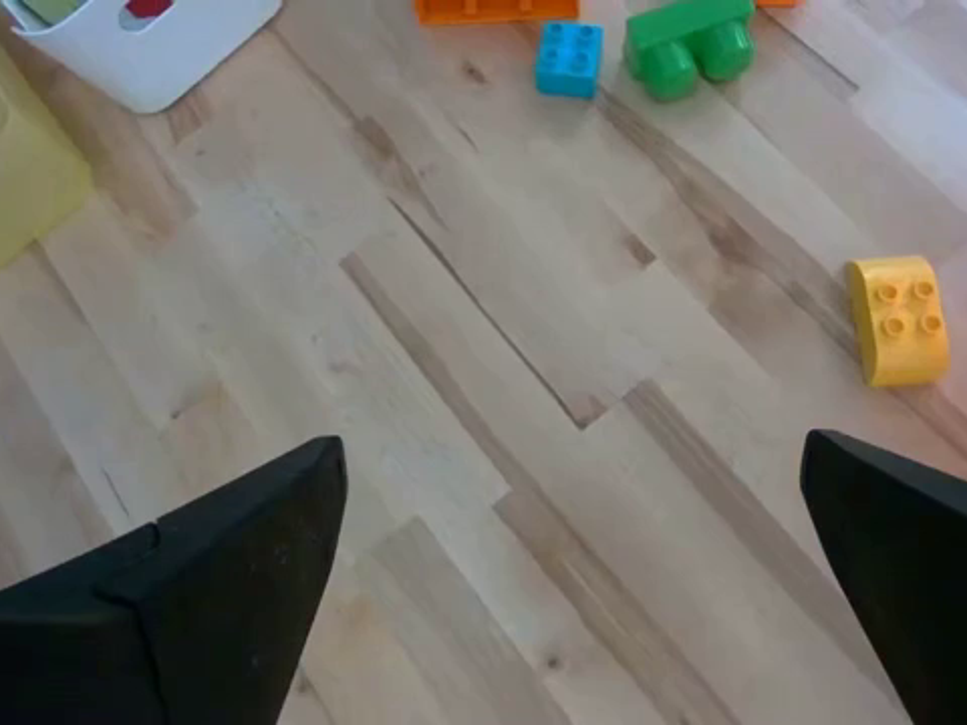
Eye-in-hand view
Query: If this photo were rotated a quarter turn counterclockwise, would the green block @ (685, 39) end up below or above the small yellow block @ (897, 309)?
Result: below
Query: If the small yellow block @ (897, 309) should be pushed toward the green block @ (685, 39), do the fingers go on its left or right side in the camera image?
Result: right
